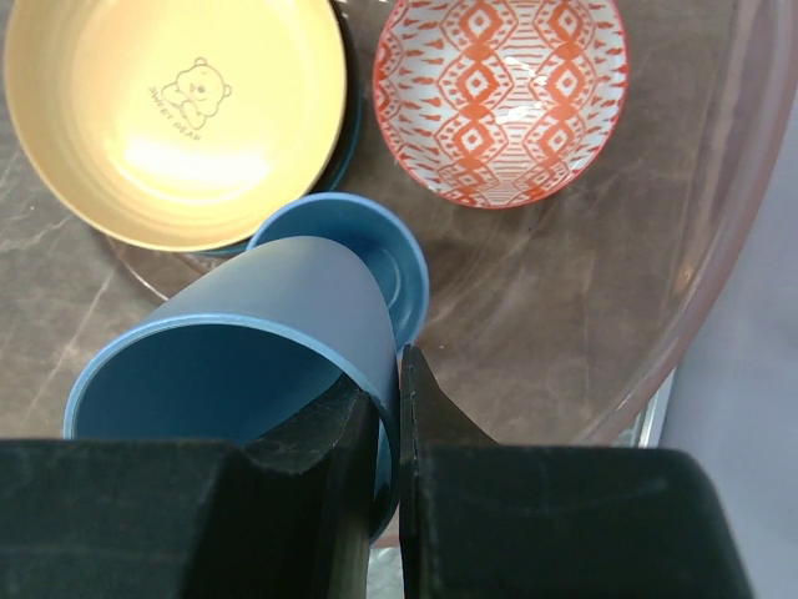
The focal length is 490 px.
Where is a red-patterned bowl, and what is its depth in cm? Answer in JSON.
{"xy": [500, 94], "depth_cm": 27.3}
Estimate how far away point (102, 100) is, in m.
0.302
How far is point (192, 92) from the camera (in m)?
0.305
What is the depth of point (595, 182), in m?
0.349
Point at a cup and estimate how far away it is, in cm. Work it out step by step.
Position in the image: (347, 219)
Edges: (285, 206), (427, 303)
Size in pixels = √((427 − 285)² + (303 − 206)²) = 172 px
Real size ≈ 7.8 cm
Depth = focal length × real size ÷ size in pixels = 490 × 7.8 ÷ 172 = 22.2 cm
